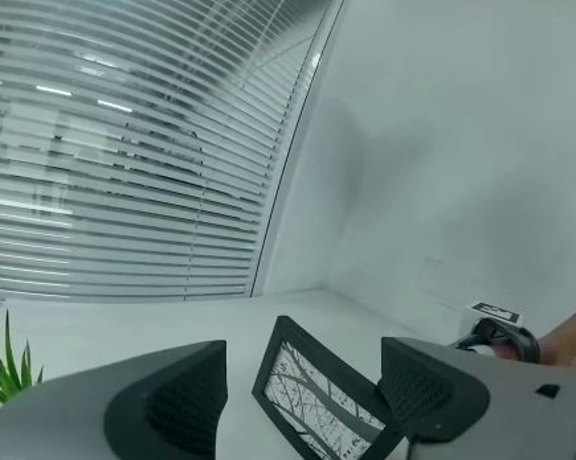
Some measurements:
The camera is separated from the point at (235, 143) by 403 mm.
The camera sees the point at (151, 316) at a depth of 289 mm.
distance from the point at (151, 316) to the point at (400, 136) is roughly 756 mm
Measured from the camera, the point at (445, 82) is 425 mm away.
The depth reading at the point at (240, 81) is 368 mm.
